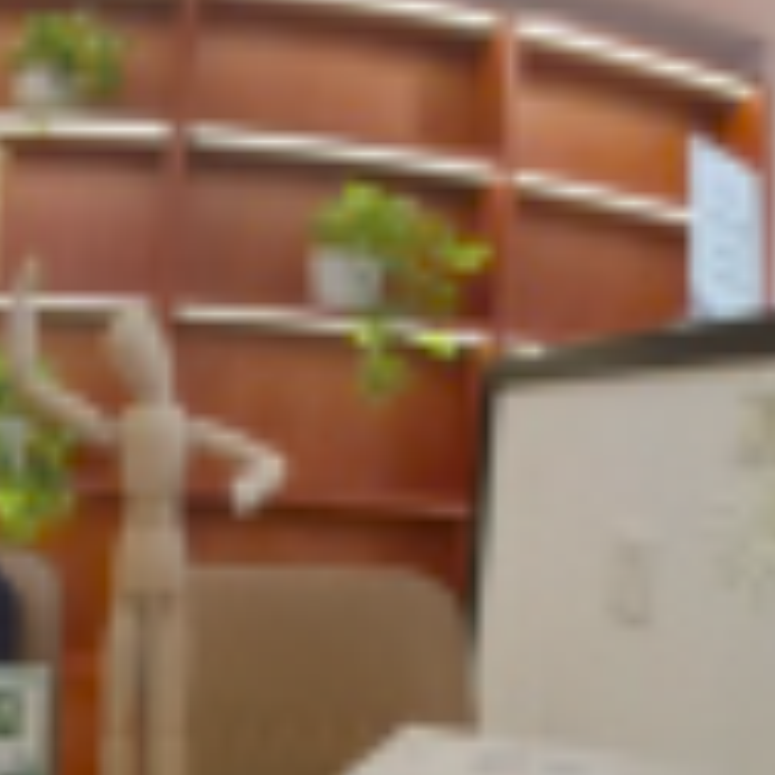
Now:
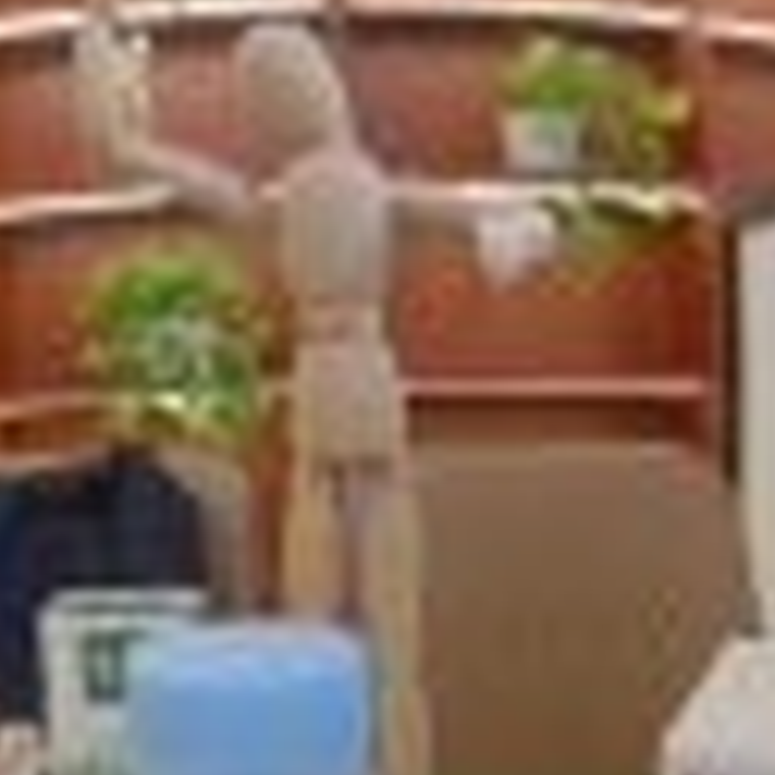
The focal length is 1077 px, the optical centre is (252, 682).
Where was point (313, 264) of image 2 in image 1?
[140, 474]
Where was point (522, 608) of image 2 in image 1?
[275, 699]
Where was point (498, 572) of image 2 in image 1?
[257, 668]
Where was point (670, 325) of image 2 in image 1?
[446, 450]
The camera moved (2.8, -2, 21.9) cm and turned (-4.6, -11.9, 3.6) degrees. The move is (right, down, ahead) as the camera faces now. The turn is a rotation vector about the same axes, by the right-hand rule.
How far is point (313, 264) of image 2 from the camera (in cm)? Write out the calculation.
Same point in image 1: (140, 474)
Lens distortion: too large to triangulate
Depth ~ 31.6 cm
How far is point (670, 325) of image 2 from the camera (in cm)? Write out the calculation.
Same point in image 1: (446, 450)
Lens distortion: too large to triangulate
Depth ~ 218.4 cm
